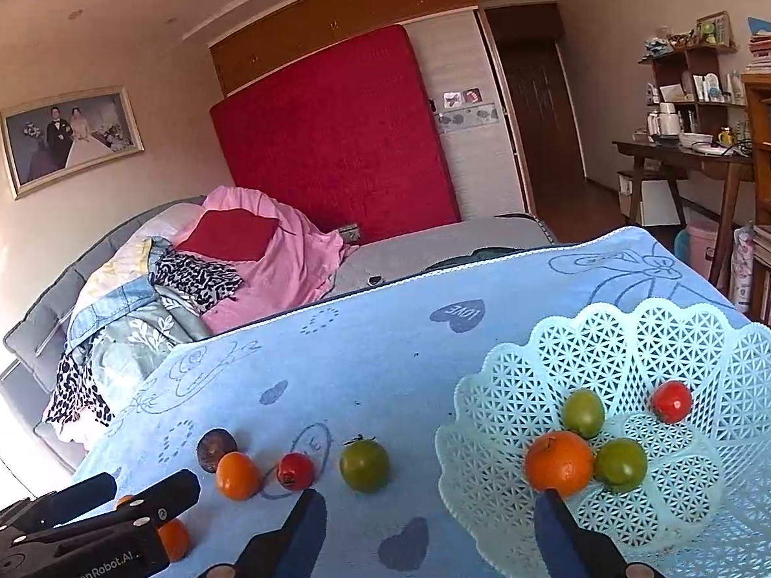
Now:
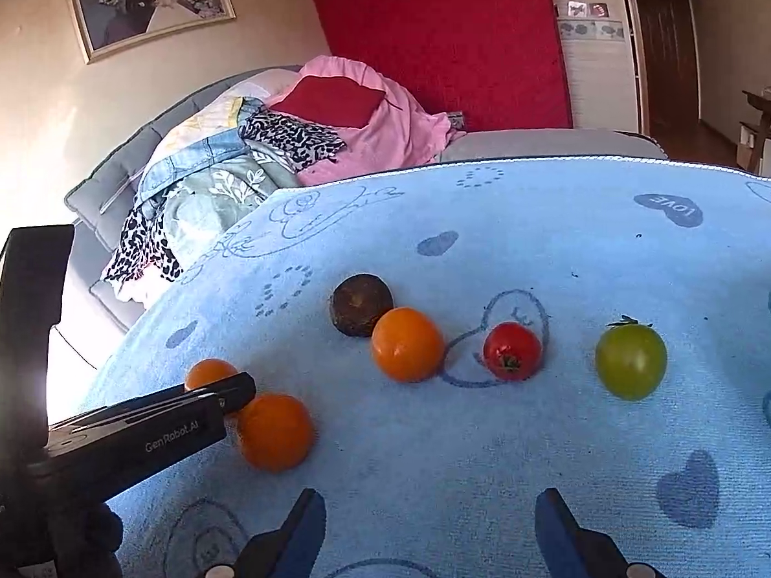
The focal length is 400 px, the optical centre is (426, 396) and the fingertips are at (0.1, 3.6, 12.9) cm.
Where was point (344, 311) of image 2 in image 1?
[205, 457]
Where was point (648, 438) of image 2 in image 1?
[379, 516]
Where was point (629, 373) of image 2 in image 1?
[358, 476]
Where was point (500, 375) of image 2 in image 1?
[290, 489]
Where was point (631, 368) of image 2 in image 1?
[358, 473]
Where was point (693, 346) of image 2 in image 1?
[433, 441]
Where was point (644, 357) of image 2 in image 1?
[365, 464]
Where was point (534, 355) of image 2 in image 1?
[310, 472]
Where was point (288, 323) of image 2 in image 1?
[177, 467]
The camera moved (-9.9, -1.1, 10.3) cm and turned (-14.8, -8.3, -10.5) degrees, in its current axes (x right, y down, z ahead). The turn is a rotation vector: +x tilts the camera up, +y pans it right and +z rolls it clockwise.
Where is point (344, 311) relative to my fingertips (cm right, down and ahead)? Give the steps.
Same point in image 1: (205, 457)
Lens distortion: too large to triangulate
Depth ≈ 23.6 cm
Right of the camera ≈ -5.0 cm
Down from the camera ≈ -5.2 cm
From the fingertips = (right, down, depth) − fingertips = (-5.0, -5.2, 23.6) − (0.1, 3.6, 12.9) = (-5.1, -8.8, 10.7) cm
Between the fingers? no
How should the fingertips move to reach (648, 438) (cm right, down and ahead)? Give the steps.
Same point in image 1: (379, 516)
Lens distortion: too large to triangulate
Depth ≈ 15.7 cm
Right of the camera ≈ 9.9 cm
Down from the camera ≈ 1.9 cm
From the fingertips = (right, down, depth) − fingertips = (9.9, 1.9, 15.7) − (0.1, 3.6, 12.9) = (9.8, -1.7, 2.8) cm
Between the fingers? no
